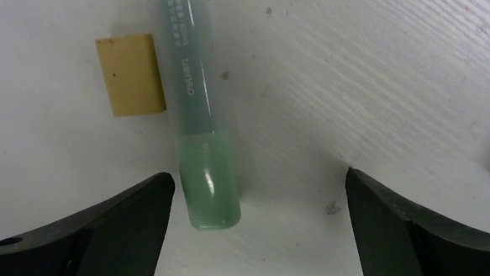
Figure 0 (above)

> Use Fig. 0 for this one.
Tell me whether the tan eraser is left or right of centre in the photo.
left
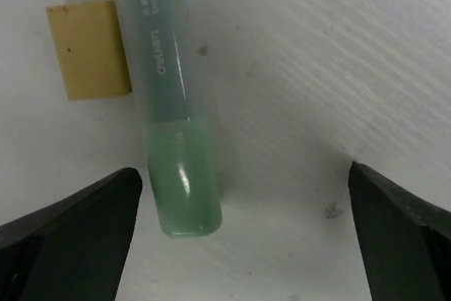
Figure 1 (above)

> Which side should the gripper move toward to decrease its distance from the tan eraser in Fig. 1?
left
